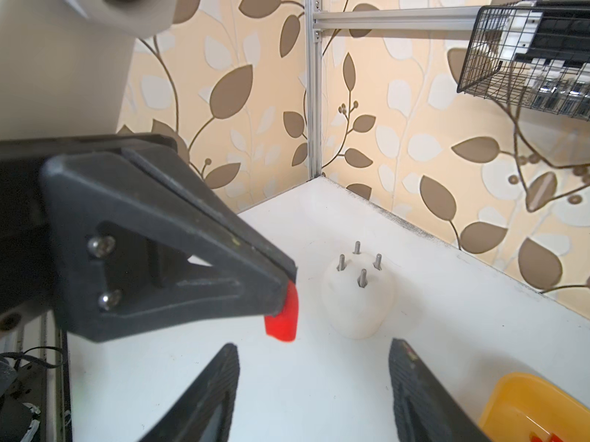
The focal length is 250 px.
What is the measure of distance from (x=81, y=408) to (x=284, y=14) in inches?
32.25

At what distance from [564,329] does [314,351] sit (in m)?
0.425

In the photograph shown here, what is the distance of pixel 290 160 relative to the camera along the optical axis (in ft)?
2.715

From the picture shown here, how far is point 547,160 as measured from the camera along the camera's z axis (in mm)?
387

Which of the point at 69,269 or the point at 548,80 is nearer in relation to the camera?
the point at 69,269

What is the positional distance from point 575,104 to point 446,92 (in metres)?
0.248

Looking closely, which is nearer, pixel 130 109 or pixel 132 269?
pixel 132 269

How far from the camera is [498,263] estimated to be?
0.507 metres

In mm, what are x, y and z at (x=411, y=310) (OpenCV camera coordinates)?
(215, 152, 444)

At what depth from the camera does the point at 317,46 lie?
2.194 ft

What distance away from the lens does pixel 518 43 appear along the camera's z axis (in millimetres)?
258

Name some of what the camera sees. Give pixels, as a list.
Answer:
- white dome (358,306)

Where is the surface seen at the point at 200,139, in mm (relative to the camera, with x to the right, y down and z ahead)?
(-233, -191, 633)

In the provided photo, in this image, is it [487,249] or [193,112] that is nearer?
[487,249]

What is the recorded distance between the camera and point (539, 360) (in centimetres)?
36.2

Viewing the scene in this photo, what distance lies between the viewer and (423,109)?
0.507 m

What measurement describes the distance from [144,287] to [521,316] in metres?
0.576

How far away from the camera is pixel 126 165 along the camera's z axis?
0.306ft
